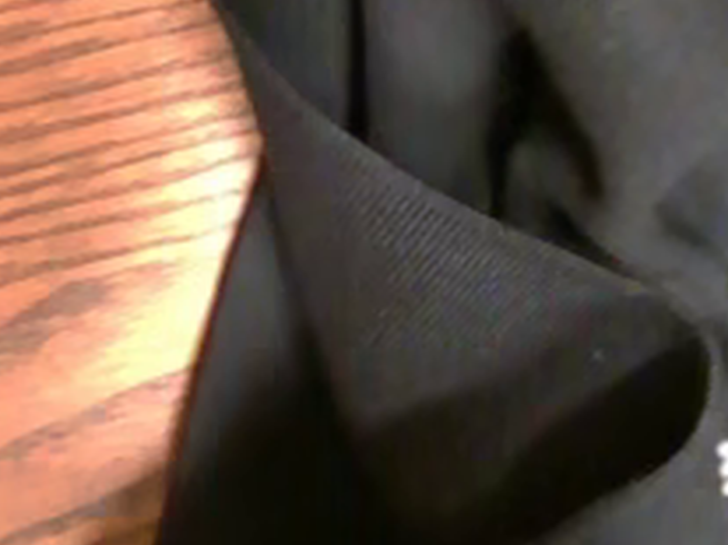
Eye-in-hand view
Depth estimate for point (160, 374), please.
A) 189 millimetres B) 123 millimetres C) 290 millimetres
A) 189 millimetres

I'm wondering how far point (490, 79) is from point (93, 22).
A) 61 millimetres B) 37 millimetres C) 101 millimetres
A) 61 millimetres

Given 100 millimetres, is point (490, 79) nearer the camera than that?
A) No B) Yes
A) No

distance from camera to point (698, 244)?
A) 172 millimetres B) 265 millimetres C) 631 millimetres D) 409 millimetres
A) 172 millimetres

